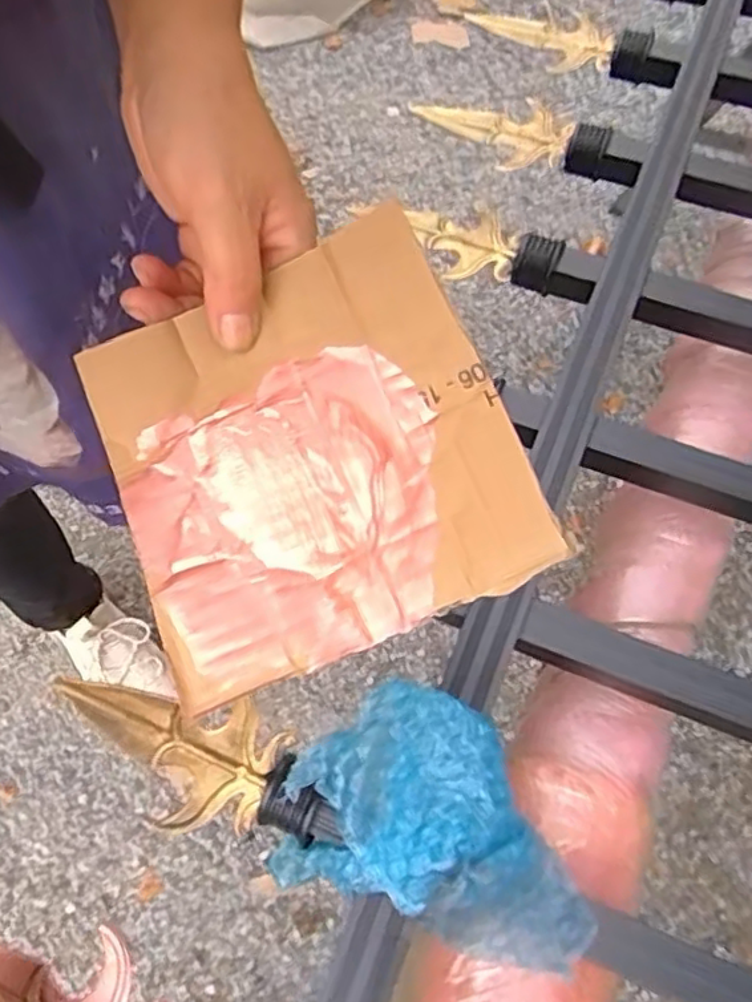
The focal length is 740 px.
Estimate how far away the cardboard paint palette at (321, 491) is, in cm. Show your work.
Endpoints: (134, 548), (491, 378)
True size ≈ 15.5 cm
Size in pixels = √((491 - 134)² + (548 - 378)²) = 395 px
Depth = focal length · true size / size in pixels = 740 · 15.5 / 395 = 29.0 cm
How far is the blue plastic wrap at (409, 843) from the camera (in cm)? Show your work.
Endpoints: (286, 793), (587, 902)
True size ≈ 16.0 cm
Size in pixels = √((587 - 286)² + (902 - 793)²) = 320 px
Depth = focal length · true size / size in pixels = 740 · 16.0 / 320 = 37.0 cm
